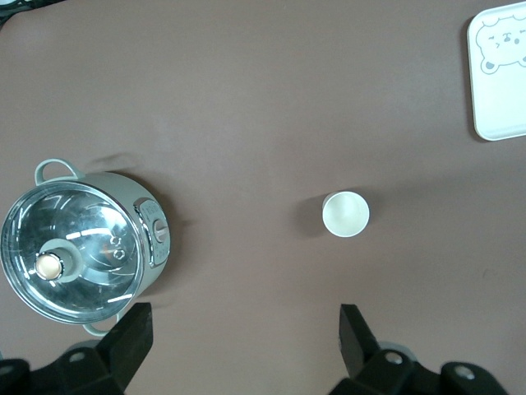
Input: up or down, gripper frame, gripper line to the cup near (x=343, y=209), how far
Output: The cup near (x=343, y=209) is 1.5cm up.
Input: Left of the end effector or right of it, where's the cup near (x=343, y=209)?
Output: Right, I think.
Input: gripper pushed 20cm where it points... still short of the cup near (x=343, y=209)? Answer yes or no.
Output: yes
